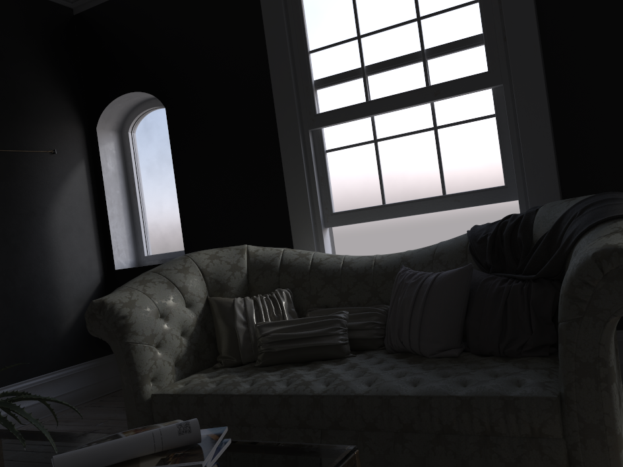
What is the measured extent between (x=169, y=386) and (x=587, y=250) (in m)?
2.13

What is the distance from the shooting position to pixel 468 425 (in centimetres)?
225

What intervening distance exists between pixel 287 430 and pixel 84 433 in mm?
1008

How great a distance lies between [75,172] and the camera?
5.20 m

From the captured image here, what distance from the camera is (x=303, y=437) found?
259cm

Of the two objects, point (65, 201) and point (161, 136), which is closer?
point (65, 201)

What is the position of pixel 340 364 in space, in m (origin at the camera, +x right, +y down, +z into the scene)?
(0.15, 0.68, 3.04)

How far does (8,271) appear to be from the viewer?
14.8ft

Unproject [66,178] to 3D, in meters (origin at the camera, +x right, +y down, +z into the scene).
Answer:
(-2.14, -0.48, 5.10)

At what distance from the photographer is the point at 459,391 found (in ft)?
7.56

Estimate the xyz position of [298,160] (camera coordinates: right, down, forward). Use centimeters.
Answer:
(-10, -53, 426)

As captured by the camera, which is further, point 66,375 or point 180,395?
point 66,375

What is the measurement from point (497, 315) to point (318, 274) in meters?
1.23

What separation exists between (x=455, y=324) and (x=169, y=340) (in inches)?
61.3

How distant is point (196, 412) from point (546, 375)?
1.63m

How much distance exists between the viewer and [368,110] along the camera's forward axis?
4.02m

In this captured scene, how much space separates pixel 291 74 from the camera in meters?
4.25

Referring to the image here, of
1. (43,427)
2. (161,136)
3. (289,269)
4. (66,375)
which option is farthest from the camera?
(161,136)

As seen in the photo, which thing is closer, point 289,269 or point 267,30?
point 289,269

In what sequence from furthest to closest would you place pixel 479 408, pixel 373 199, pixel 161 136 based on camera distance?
pixel 161 136, pixel 373 199, pixel 479 408

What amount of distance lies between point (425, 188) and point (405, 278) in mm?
1014

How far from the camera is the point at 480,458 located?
223cm

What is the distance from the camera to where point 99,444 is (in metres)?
1.29
